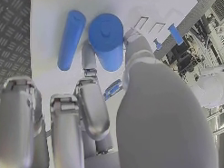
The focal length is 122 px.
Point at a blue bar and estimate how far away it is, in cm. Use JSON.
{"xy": [70, 40], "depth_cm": 8.9}
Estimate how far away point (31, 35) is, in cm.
7.8
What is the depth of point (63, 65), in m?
0.107
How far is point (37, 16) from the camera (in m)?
0.070
